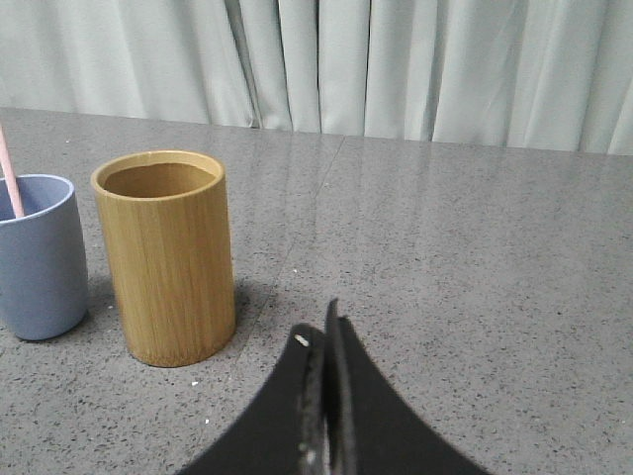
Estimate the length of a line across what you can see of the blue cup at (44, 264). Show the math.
Actual size ~ 12.1 cm
Edge pixels: (44, 174), (44, 338)
Size in pixels = 338 - 174 = 164 px
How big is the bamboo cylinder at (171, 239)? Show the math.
Actual size ~ 15.0 cm
Edge pixels: (152, 152), (197, 360)
Size in pixels = sqrt((197 - 152)**2 + (360 - 152)**2) = 213 px
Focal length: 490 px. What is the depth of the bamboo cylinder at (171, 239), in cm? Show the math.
Depth = focal length * actual size / size in pixels = 490 * 15.0 / 213 = 34.5 cm
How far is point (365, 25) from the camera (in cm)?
71.5
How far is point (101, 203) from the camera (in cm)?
29.0
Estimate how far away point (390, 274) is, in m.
0.443
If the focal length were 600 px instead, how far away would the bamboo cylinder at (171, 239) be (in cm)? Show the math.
Depth = focal length * actual size / size in pixels = 600 * 15.0 / 213 = 42.3 cm
